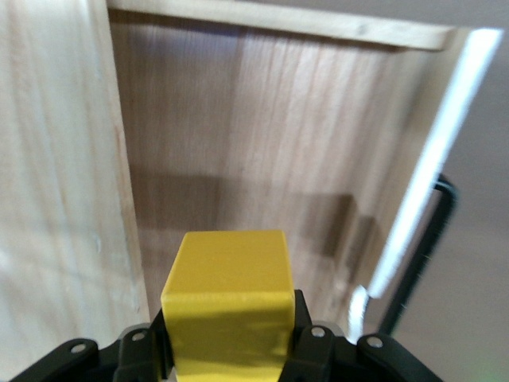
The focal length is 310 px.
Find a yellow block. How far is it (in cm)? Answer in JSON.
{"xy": [228, 298], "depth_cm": 11.2}
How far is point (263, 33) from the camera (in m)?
0.22
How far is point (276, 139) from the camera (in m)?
0.25
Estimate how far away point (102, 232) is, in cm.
17.0
